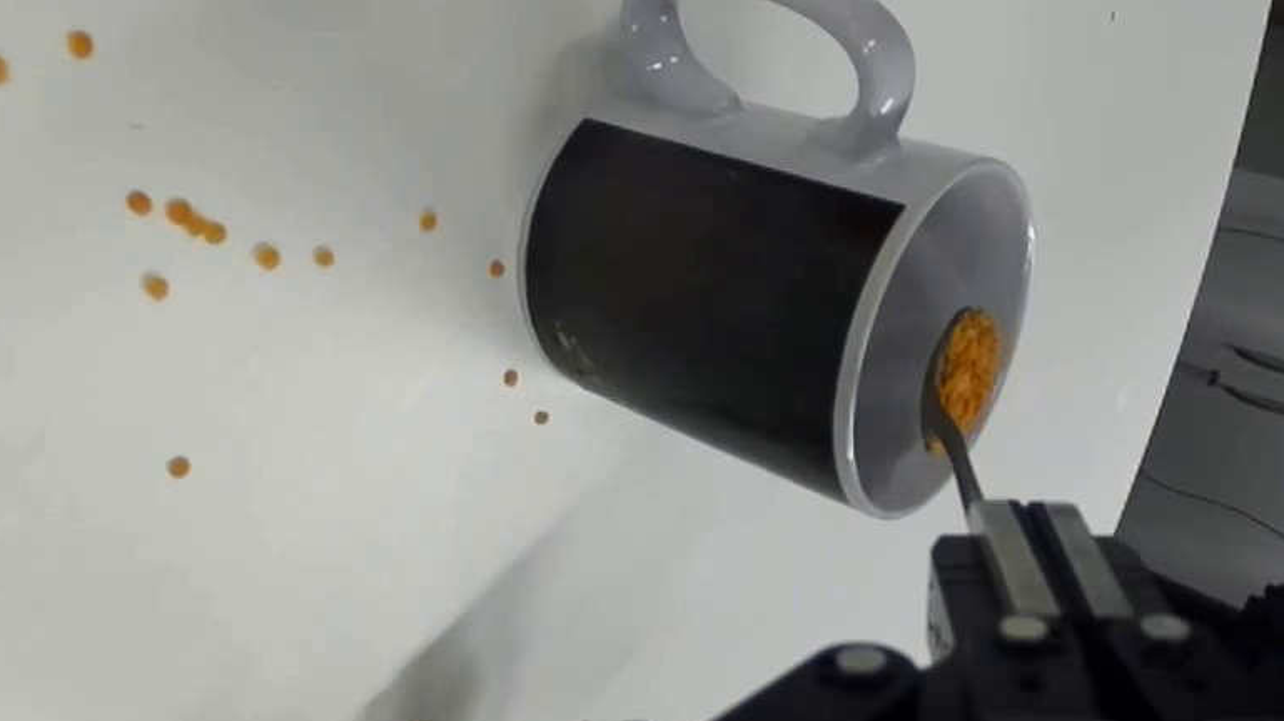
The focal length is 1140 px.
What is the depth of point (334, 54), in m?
0.224
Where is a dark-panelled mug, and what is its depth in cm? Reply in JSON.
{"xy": [718, 296], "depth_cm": 24.5}
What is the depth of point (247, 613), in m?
0.251
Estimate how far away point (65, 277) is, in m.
0.197
